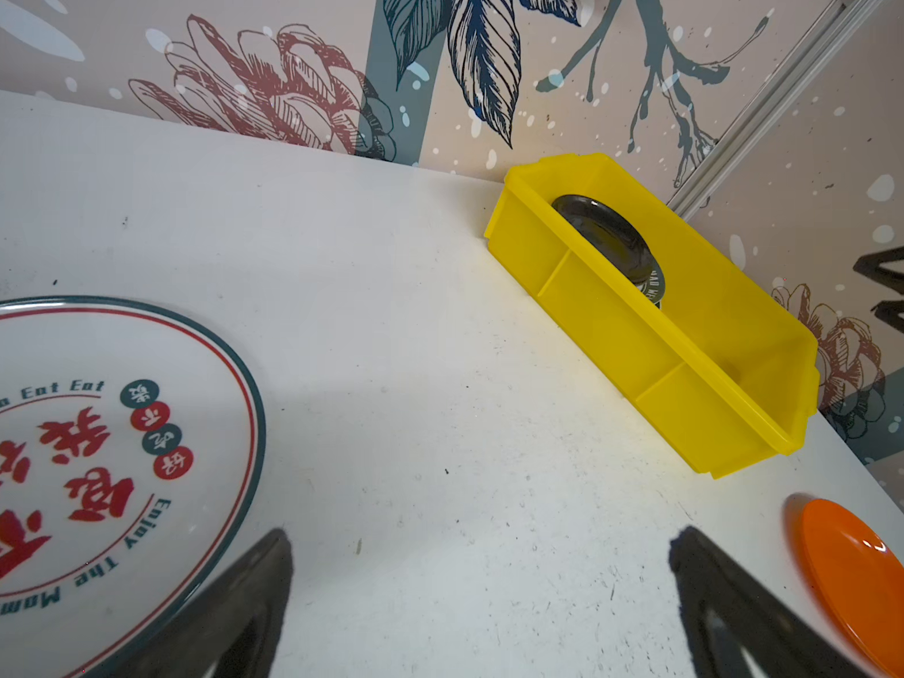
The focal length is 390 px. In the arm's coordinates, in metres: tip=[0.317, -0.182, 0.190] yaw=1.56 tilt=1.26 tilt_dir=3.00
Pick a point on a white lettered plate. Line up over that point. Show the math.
White lettered plate: at (81, 466)
Where the gripper would land: (350, 648)
Gap right in the picture ≈ -0.158 m
Gap up in the picture ≈ 0.066 m
Picture right, in the arm's axes = (cos(yaw), sin(yaw)) = (cos(1.56), sin(1.56)) = (0.011, 1.000)
Picture up, in the arm's axes = (-sin(yaw), cos(yaw)) = (-1.000, 0.011)
Move = gap right · picture right + gap up · picture up = -0.158 · (0.011, 1.000) + 0.066 · (-1.000, 0.011) = (-0.068, -0.157) m
Goal = tip + move = (0.317, -0.182) + (-0.068, -0.157) = (0.249, -0.339) m
Distance to move = √((-0.068)² + (-0.157)²) = 0.171 m
Lined up already (within 0.02 m)? 0.171 ≥ 0.02, so no
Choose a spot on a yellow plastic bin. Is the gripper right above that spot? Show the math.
Yellow plastic bin: at (677, 358)
Where the gripper would land: (350, 648)
Gap right in the picture ≈ 0.239 m
Gap up in the picture ≈ 0.200 m
Picture right, in the arm's axes = (cos(yaw), sin(yaw)) = (cos(1.56), sin(1.56)) = (0.011, 1.000)
Picture up, in the arm's axes = (-sin(yaw), cos(yaw)) = (-1.000, 0.011)
Move = gap right · picture right + gap up · picture up = 0.239 · (0.011, 1.000) + 0.200 · (-1.000, 0.011) = (-0.197, 0.241) m
Goal = tip + move = (0.317, -0.182) + (-0.197, 0.241) = (0.120, 0.059) m
Distance to move = √((-0.197)² + 0.241²) = 0.311 m
Lined up (within 0.02 m)? 0.311 ≥ 0.02, so no
